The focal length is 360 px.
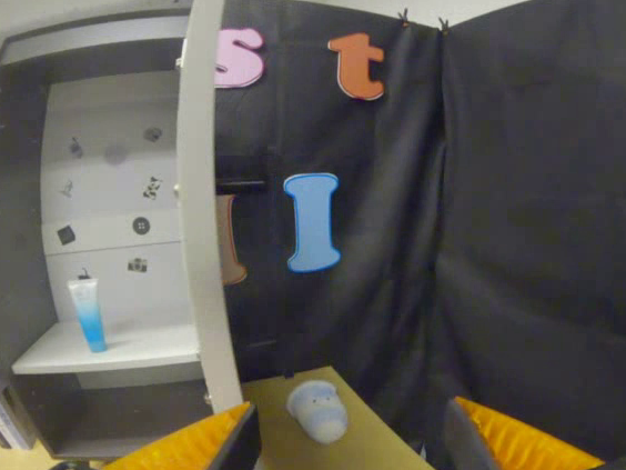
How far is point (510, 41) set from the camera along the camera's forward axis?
2.747ft

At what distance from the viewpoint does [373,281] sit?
107.6 centimetres

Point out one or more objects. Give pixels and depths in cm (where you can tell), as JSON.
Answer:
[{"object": "blue tube", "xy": [88, 315], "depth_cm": 49.2}, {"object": "grey cabinet", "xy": [3, 298]}, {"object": "cabinet shelf", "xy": [137, 350], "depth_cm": 50.7}]

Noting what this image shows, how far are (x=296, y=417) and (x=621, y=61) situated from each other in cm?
126.3

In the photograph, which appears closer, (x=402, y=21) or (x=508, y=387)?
(x=508, y=387)

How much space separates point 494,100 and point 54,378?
136.7 cm

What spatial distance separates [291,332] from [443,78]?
3.549 feet

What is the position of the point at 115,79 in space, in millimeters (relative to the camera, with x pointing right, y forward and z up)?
(-485, 711, 438)

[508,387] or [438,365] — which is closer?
[508,387]

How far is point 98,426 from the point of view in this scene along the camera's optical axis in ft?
1.694

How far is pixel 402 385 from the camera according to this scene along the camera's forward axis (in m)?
1.147

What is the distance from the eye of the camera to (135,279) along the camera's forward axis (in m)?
0.730

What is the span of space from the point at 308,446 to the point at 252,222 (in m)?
0.639

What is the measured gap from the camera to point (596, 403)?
591 millimetres

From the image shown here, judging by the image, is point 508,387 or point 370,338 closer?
point 508,387

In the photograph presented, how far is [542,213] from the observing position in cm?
79.5

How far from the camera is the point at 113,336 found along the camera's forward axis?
1.890 ft

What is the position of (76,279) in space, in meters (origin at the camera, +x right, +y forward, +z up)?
(-0.528, 0.678, -0.096)
